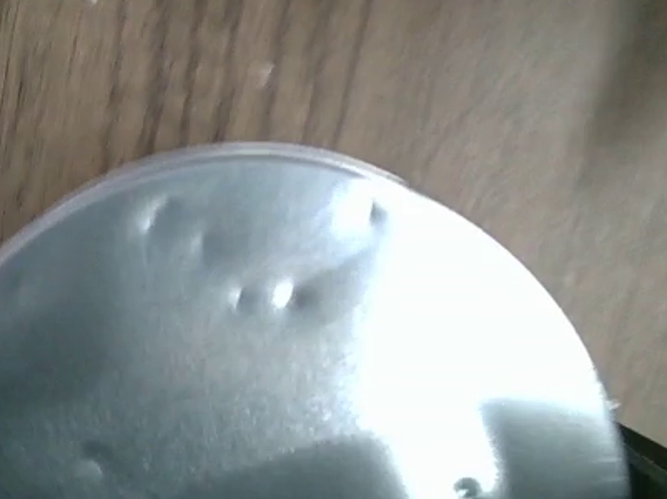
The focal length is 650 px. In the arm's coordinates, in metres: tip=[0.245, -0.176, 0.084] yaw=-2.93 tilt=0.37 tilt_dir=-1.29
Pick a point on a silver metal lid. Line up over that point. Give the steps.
Silver metal lid: at (248, 381)
Spot straight below the gripper: (253, 457)
Offset right in the image ≈ 0.000 m
Offset up in the image ≈ 0.018 m
Image right, in the arm's axes = (cos(yaw), sin(yaw)) = (cos(-2.93), sin(-2.93)) = (-0.978, -0.210)
Image up, in the arm's axes = (-sin(yaw), cos(yaw)) = (0.210, -0.978)
Move = offset right · image right + offset up · image up = 0.000 · (-0.978, -0.210) + 0.018 · (0.210, -0.978) = (0.004, -0.018) m
Goal = tip + move = (0.245, -0.176) + (0.004, -0.018) = (0.249, -0.194) m
Length of the move = √(0.004² + (-0.018)²) = 0.018 m
Lined up before the move (within 0.02 m)? 0.018 < 0.02, so yes
